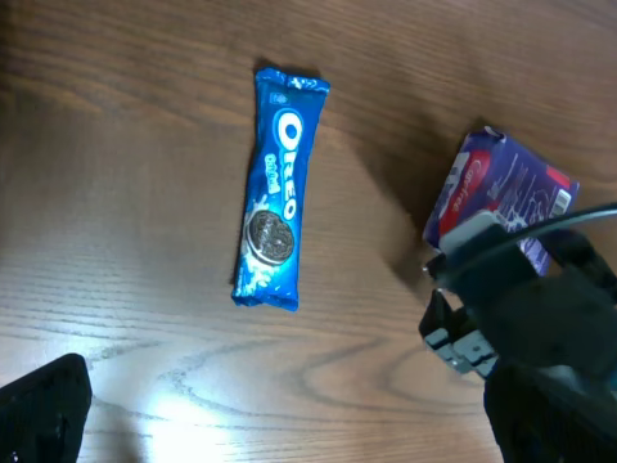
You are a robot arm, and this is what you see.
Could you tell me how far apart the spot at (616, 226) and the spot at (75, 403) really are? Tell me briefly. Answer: ~63.4 centimeters
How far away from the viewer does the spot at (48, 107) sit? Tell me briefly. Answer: Around 29.8 centimeters.
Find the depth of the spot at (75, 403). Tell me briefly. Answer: Roughly 9.0 centimeters from the viewpoint.
